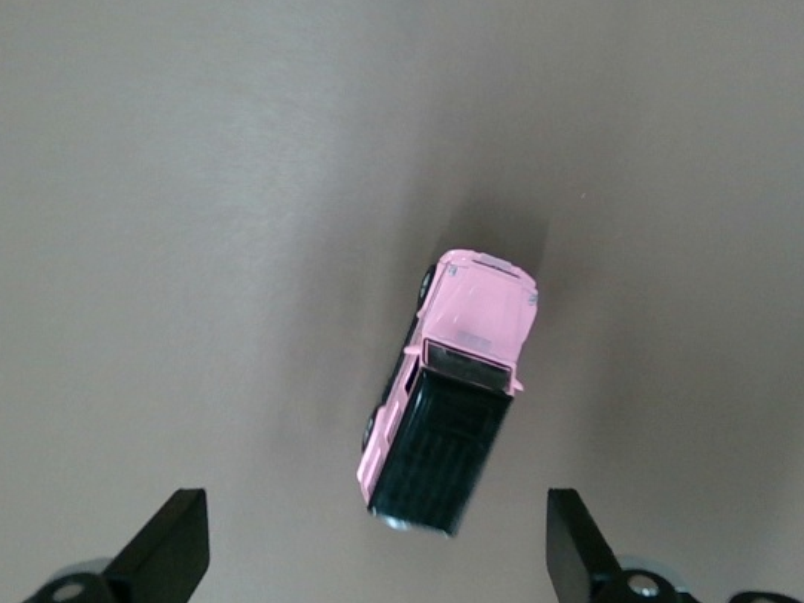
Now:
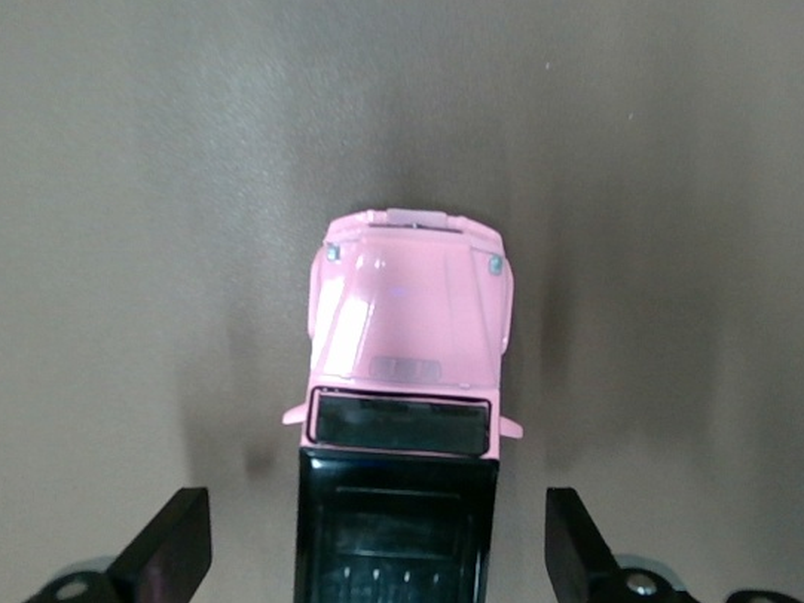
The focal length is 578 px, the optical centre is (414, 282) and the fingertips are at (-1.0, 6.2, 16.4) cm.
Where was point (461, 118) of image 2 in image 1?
[527, 210]
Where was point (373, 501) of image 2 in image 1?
[446, 402]
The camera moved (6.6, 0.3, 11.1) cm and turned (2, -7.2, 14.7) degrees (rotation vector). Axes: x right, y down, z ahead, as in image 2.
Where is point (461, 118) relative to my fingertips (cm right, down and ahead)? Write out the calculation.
Match in image 1: (527, 210)
Lens distortion: small
With the camera's turn undone = (527, 210) rotated by (-2, 7.2, -14.7) degrees = (583, 192)
Parallax in x = 583 - 461 = 122 px
Pixels from centre = 583 - 414 = 169 px
Depth = (focal length · move right - pixels from centre · move ahead) / parallax = (578 · 6.6 - 169 · 11.1) / 122 = (3814.8 - 1875.9) / 122 = 1938.9 / 122 = 15.9 cm
Right of the camera = (x - centre x) · depth / focal length = (461 - 414) · 15.9 / 578 = 1.3 cm
Down from the camera = (y - centre y) · depth / focal length = (118 - 282) · 15.9 / 578 = -4.5 cm
From the fingertips = (right, down, depth) - fingertips = (1.3, -4.5, 15.9) - (-1.0, 6.2, 16.4) = (2.3, -10.7, -0.5) cm
Is that point where the fingertips would close? no
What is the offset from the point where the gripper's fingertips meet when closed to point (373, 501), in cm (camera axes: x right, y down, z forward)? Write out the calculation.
Match in image 1: (446, 402)
Lens distortion: small
With the camera's turn undone = (446, 402) rotated by (-2, 7.2, -14.7) degrees = (553, 404)
Parallax in x = 553 - 373 = 180 px
Pixels from centre = 553 - 414 = 139 px
Depth = (focal length · move right - pixels from centre · move ahead) / parallax = (578 · 6.6 - 139 · 11.1) / 180 = (3814.8 - 1542.9) / 180 = 2271.9 / 180 = 12.6 cm
Right of the camera = (x - centre x) · depth / focal length = (373 - 414) · 12.6 / 578 = -0.9 cm
Down from the camera = (y - centre y) · depth / focal length = (501 - 282) · 12.6 / 578 = 4.8 cm
From the fingertips = (right, down, depth) - fingertips = (-0.9, 4.8, 12.6) - (-1.0, 6.2, 16.4) = (0.1, -1.4, -3.8) cm
Is that point where the fingertips would close? maybe
